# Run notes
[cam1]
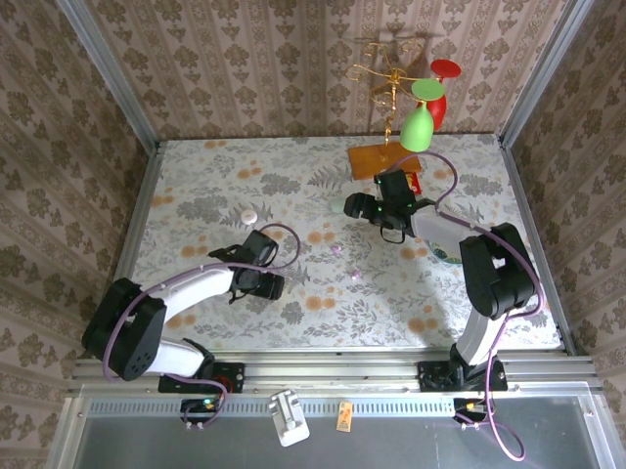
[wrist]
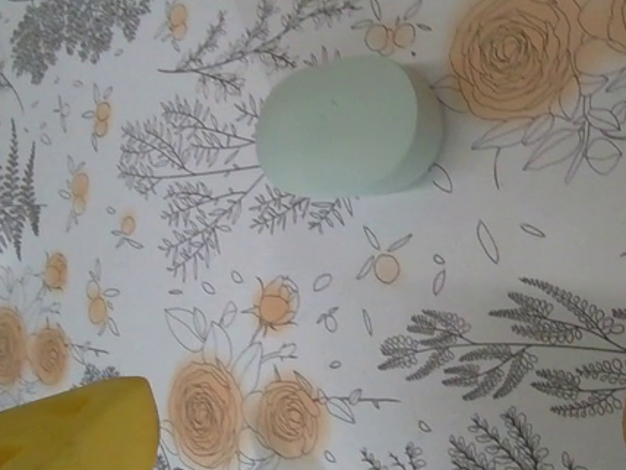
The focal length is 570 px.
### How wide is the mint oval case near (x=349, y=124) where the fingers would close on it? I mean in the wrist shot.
4.2 cm

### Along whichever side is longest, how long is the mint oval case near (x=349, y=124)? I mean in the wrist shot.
6.1 cm

